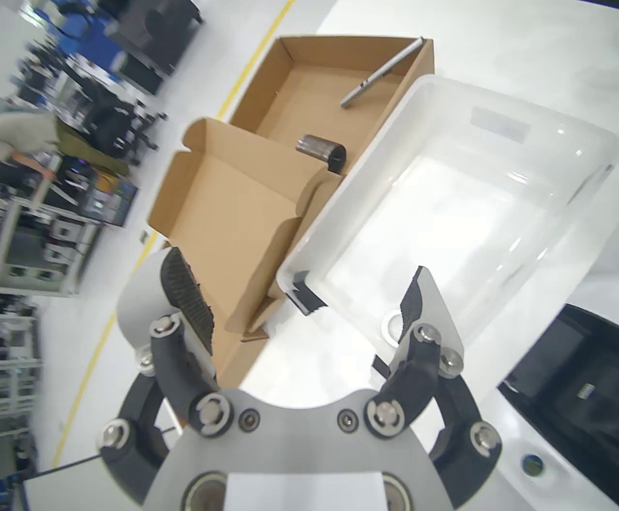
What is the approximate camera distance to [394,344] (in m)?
0.30

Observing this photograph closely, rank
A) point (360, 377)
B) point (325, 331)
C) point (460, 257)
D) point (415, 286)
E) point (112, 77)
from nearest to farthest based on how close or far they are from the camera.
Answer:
point (415, 286) < point (460, 257) < point (360, 377) < point (325, 331) < point (112, 77)

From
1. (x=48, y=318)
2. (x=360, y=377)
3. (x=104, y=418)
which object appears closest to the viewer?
(x=360, y=377)

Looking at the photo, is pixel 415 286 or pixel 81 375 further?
pixel 81 375

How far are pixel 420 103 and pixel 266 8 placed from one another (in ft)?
9.08

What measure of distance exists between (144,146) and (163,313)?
3.34 metres

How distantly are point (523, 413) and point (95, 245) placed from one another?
12.403 feet

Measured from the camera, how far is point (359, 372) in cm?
31.6

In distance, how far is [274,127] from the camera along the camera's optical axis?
0.48 m

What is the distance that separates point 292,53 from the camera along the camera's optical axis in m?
0.46

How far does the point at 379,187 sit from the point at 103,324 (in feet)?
9.79

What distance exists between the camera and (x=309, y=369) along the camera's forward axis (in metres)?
0.35

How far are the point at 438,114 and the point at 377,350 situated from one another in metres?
0.32

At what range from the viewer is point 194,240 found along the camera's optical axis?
1.465ft

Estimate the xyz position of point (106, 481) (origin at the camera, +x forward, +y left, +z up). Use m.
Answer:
(0.849, 0.809, -0.932)

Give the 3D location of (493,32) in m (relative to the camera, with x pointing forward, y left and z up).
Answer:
(0.298, -0.286, 0.334)

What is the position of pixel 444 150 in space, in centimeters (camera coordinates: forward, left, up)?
(31.0, -20.0, 14.9)

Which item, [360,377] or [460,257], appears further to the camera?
[360,377]

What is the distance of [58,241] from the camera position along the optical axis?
2.52 m

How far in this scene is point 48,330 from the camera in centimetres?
316.0

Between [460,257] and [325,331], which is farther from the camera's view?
[325,331]

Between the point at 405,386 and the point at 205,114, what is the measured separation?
263.4cm

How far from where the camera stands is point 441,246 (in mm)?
294
